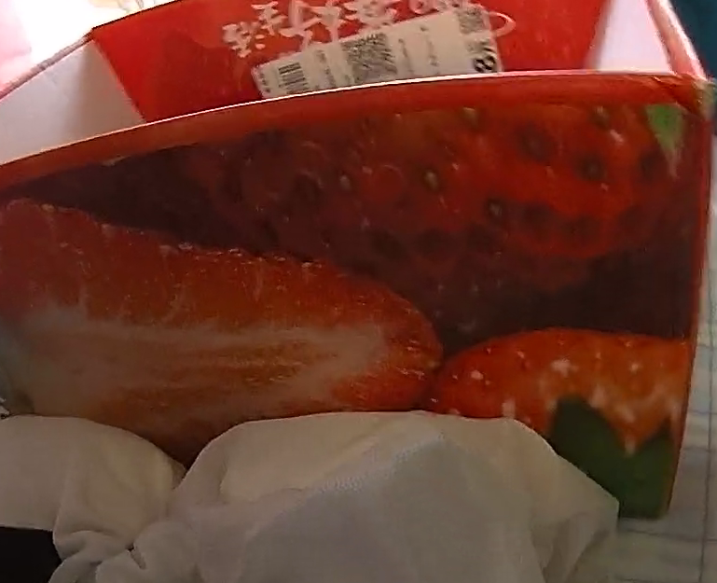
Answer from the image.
<question>distance from pixel 519,40 to pixel 361,182? Use inches. Round it.</question>
<answer>9 inches</answer>
<question>At what distance from the camera does pixel 519,40 appear? Use inches. Round it.</question>
<answer>13 inches</answer>
<question>farther from camera: pixel 159,111 or pixel 594,220?</question>
<answer>pixel 159,111</answer>
<question>Farther one, pixel 361,182 or pixel 218,375?</question>
<answer>pixel 218,375</answer>
<question>What distance is pixel 370,270 from the camera at? Use inches. Round it.</question>
<answer>6 inches</answer>
<question>Depth of pixel 166,204 from the viewer? Use inches. Round it.</question>
<answer>6 inches</answer>
<question>Kindly provide the distance between pixel 166,204 and pixel 218,375. Use inches. Round it.</question>
<answer>2 inches</answer>
